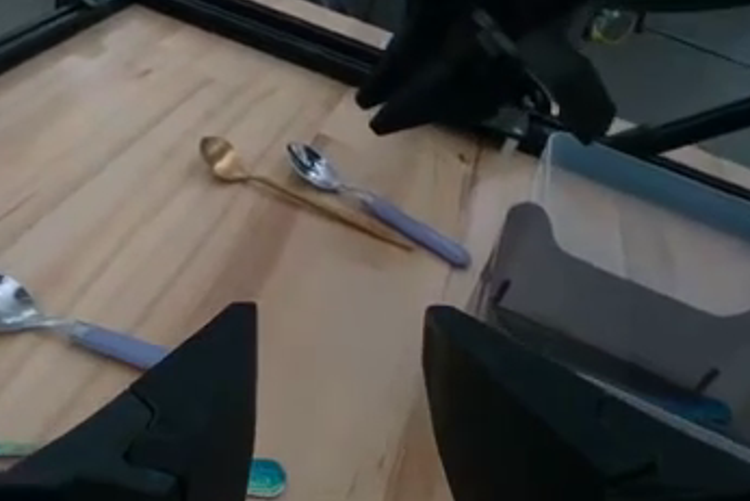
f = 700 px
### Does the lilac handle seen at [384, 211] lie on the left-hand or right-hand side of the gripper?
right

### How far is the lilac handle seen at [384, 211] beyond where the jaws currently end, along the gripper axis? Give it in inches.
16.4

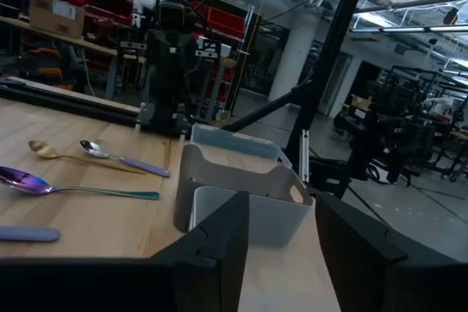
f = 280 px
### Does the teal handle seen at [145, 195] lie on the left-hand or right-hand side of the gripper?
left

### How far is the purple-blue spoon seen at [16, 178] beyond where the jaws currently end, along the gripper axis? Give it in inches.
8.7

